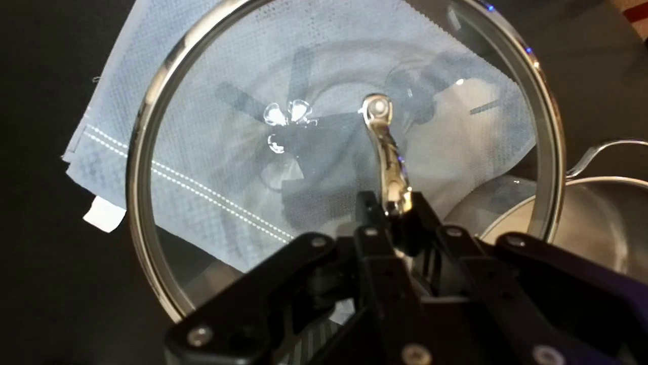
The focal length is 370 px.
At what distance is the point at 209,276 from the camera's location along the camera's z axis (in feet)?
1.419

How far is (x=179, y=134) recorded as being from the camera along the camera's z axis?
39.9 centimetres

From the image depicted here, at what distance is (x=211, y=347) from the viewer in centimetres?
7.9

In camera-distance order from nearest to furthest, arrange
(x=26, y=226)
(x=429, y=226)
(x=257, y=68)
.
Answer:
1. (x=429, y=226)
2. (x=257, y=68)
3. (x=26, y=226)

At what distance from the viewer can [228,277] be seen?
1.416 feet

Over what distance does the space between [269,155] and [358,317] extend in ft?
1.071

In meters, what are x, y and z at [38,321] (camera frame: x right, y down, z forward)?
(-0.340, 0.163, 0.441)

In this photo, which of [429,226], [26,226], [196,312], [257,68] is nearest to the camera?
[196,312]

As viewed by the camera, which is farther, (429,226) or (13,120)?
(13,120)

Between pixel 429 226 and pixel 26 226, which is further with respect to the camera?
pixel 26 226

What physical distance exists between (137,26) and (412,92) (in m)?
0.290

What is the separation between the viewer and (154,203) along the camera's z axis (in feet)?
1.350

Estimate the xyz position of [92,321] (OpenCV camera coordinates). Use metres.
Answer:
(-0.277, 0.163, 0.441)

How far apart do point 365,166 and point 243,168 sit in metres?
0.133

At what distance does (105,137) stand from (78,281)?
17.5 centimetres

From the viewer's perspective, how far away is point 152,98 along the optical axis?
0.171 metres

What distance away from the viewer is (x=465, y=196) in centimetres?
39.6

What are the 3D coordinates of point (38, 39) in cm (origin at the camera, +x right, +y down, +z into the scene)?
(-29.2, -14.7, 37.8)

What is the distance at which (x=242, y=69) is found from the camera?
0.387 metres

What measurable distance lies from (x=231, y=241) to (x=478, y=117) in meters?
0.304

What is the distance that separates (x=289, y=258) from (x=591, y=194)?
0.401 metres

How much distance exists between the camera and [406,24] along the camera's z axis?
38.1 centimetres

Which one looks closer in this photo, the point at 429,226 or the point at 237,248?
the point at 429,226
